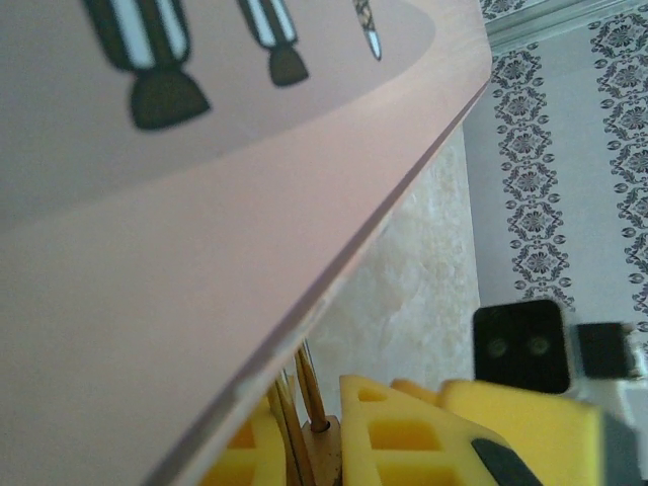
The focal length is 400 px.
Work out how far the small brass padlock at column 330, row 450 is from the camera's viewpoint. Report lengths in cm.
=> 8 centimeters.
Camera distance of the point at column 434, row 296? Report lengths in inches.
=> 14 inches.
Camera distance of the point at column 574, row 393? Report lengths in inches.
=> 6 inches.
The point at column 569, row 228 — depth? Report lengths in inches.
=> 21 inches.
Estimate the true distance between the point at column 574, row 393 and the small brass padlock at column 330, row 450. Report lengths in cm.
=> 12 centimeters.
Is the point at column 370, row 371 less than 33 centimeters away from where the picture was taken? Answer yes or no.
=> Yes.
